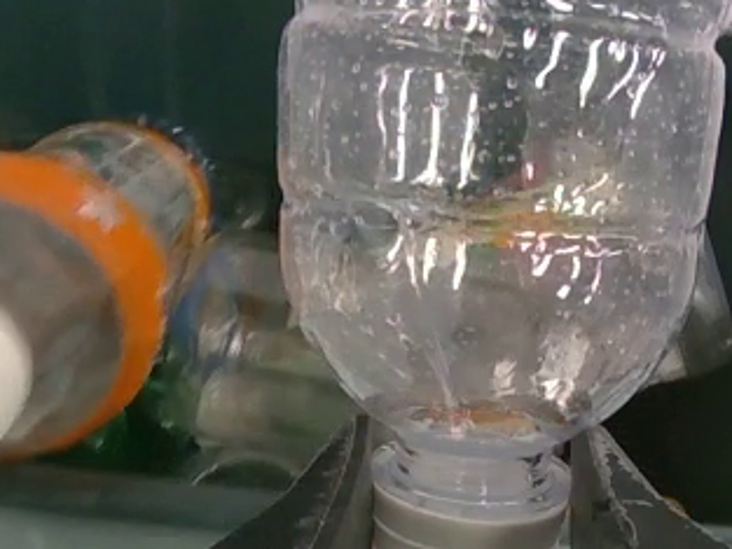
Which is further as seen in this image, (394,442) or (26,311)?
(26,311)

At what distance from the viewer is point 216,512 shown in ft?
0.697

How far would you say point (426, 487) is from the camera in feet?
0.420

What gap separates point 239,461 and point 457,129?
0.753 ft

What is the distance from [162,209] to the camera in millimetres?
281

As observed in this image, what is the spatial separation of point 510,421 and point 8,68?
0.837ft

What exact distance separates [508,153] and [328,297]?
31 millimetres

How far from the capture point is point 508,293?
0.119 meters

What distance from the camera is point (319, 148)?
0.413 feet

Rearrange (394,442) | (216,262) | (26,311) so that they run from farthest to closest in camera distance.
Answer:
(216,262) → (26,311) → (394,442)

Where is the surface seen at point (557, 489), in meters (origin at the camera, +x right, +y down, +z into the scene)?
(0.028, 0.032, 0.131)

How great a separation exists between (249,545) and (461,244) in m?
0.046

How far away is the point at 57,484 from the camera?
206 mm

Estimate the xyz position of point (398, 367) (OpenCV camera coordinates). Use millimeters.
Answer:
(5, 13, 123)

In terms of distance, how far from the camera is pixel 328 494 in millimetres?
112

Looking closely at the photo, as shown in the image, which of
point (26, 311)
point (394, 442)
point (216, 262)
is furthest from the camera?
point (216, 262)

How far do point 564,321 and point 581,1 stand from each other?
0.135 feet

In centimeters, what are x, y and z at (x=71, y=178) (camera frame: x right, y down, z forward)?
(-6.1, -2.0, 20.2)

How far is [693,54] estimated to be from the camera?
123 millimetres

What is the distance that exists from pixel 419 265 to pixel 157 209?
173 millimetres

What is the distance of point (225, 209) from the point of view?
0.461m

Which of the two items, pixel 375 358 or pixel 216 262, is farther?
pixel 216 262
